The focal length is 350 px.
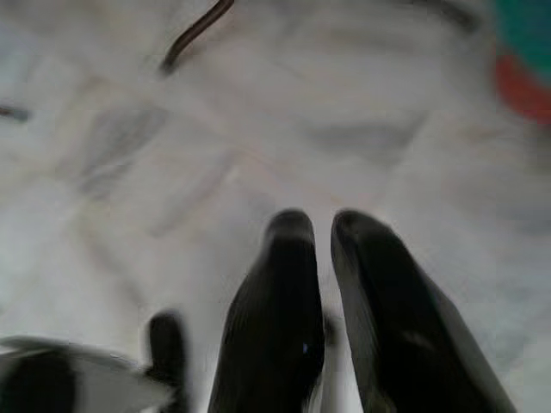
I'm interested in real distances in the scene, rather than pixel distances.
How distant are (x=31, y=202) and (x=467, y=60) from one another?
1.07 m

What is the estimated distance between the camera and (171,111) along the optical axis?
2.567ft

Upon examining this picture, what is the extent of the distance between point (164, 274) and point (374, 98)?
0.58 m

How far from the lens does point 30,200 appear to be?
2.651 feet

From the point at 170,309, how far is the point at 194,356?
97mm

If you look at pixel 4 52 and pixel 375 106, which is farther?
pixel 4 52

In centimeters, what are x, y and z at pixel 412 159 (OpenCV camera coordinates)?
(28.5, -8.9, 70.3)

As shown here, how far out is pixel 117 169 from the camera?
30.46 inches

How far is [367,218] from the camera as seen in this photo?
3.41 inches

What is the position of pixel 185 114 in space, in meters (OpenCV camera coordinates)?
(-0.199, -0.202, 0.778)

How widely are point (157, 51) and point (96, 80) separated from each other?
163 mm

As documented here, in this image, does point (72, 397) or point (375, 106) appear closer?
point (72, 397)

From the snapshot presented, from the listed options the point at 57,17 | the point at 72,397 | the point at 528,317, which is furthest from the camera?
the point at 57,17

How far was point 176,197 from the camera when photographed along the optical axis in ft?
2.35

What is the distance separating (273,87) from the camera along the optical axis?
783mm

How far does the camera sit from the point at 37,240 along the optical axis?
0.79 meters

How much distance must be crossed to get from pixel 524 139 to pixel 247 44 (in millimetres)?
660

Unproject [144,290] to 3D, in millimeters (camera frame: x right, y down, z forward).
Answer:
(-252, 170, 670)

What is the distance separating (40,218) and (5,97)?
0.34 meters

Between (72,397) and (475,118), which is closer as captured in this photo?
(72,397)

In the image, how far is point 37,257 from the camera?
77.6 cm

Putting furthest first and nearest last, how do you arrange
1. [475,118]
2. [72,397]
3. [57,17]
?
[57,17]
[475,118]
[72,397]

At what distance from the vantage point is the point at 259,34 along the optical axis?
808 millimetres
